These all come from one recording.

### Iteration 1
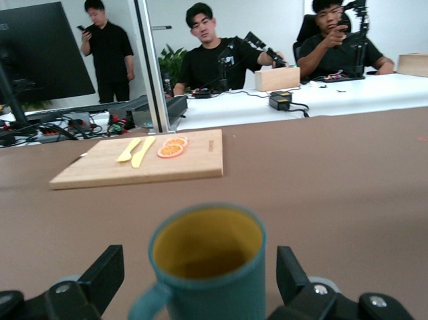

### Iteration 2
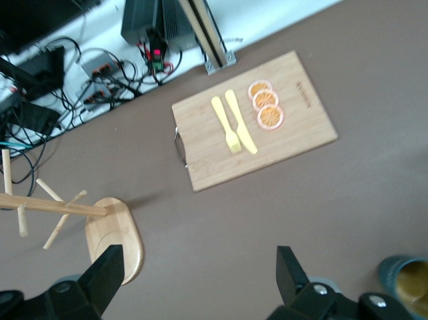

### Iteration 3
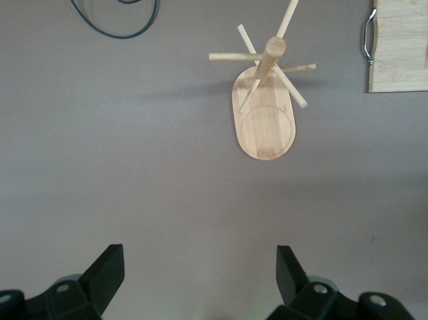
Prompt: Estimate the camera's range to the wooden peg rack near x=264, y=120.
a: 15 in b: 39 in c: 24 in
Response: c: 24 in

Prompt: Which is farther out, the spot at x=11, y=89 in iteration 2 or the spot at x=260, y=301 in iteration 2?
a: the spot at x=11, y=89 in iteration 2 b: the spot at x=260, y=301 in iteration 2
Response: a: the spot at x=11, y=89 in iteration 2

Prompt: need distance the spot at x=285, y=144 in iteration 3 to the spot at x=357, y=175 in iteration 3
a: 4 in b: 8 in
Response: b: 8 in

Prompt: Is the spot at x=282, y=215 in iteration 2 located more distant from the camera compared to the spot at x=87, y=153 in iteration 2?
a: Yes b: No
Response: b: No

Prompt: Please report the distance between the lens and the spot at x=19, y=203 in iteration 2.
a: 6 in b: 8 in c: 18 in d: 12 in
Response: c: 18 in

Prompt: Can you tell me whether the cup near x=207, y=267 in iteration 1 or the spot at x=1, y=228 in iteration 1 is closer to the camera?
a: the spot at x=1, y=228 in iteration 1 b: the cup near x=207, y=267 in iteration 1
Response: b: the cup near x=207, y=267 in iteration 1

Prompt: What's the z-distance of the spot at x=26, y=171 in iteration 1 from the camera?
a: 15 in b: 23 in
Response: b: 23 in

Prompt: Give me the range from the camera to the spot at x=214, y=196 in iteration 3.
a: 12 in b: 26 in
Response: b: 26 in

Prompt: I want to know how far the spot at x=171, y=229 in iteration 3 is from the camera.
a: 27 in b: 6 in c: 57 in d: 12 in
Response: a: 27 in

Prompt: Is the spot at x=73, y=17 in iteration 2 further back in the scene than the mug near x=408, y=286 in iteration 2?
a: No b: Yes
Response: b: Yes

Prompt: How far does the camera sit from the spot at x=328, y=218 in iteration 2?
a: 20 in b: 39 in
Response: a: 20 in

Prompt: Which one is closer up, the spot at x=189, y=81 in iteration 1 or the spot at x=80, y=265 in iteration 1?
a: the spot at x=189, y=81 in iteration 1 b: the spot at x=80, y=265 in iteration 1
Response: b: the spot at x=80, y=265 in iteration 1

